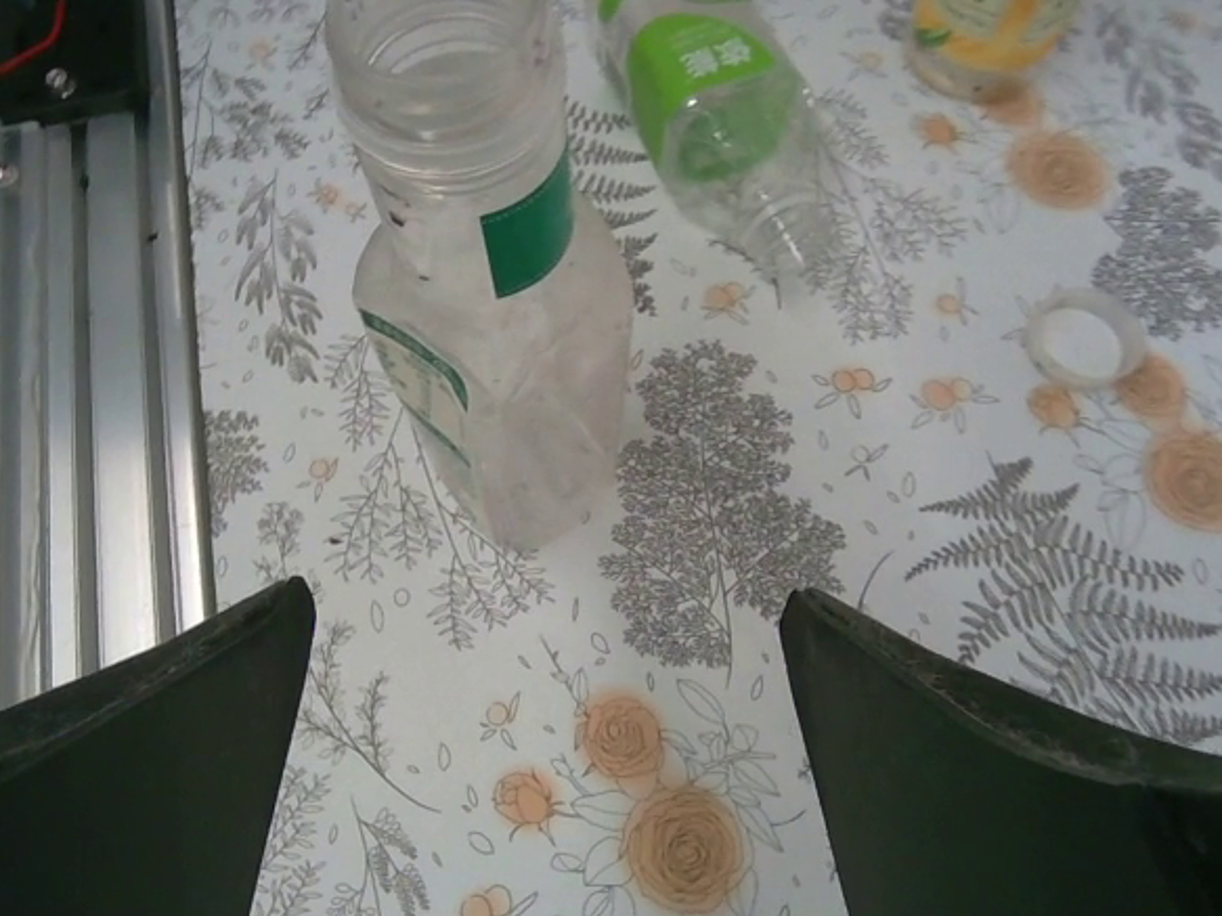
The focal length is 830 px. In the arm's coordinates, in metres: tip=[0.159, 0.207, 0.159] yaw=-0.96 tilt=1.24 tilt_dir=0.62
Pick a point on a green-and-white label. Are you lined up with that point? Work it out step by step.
Green-and-white label: pixel (432, 388)
Spot straight below the gripper: (559, 708)
Offset right in the picture ~ -0.031 m
Offset up in the picture ~ 0.066 m
Picture right, in the arm's axes = (cos(yaw), sin(yaw)) = (cos(-0.96), sin(-0.96)) = (0.574, -0.819)
Picture up, in the arm's axes = (-sin(yaw), cos(yaw)) = (0.819, 0.574)
Move = offset right * picture right + offset up * picture up = -0.031 * (0.574, -0.819) + 0.066 * (0.819, 0.574) = (0.036, 0.063) m
New position = tip + move = (0.159, 0.207) + (0.036, 0.063) = (0.195, 0.270) m
Length of the move = sqrt(0.036**2 + 0.063**2) = 0.073 m
Lined up (within 0.02 m)? 0.073 >= 0.02, so no
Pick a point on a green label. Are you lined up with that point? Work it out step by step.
Green label: pixel (684, 57)
Spot straight below the gripper: (559, 708)
Offset right in the picture ~ 0.048 m
Offset up in the picture ~ 0.236 m
Picture right, in the arm's axes = (cos(yaw), sin(yaw)) = (cos(-0.96), sin(-0.96)) = (0.574, -0.819)
Picture up, in the arm's axes = (-sin(yaw), cos(yaw)) = (0.819, 0.574)
Move = offset right * picture right + offset up * picture up = 0.048 * (0.574, -0.819) + 0.236 * (0.819, 0.574) = (0.221, 0.096) m
New position = tip + move = (0.159, 0.207) + (0.221, 0.096) = (0.380, 0.303) m
Length of the move = sqrt(0.221**2 + 0.096**2) = 0.241 m
Lined up (within 0.02 m)? 0.241 >= 0.02, so no
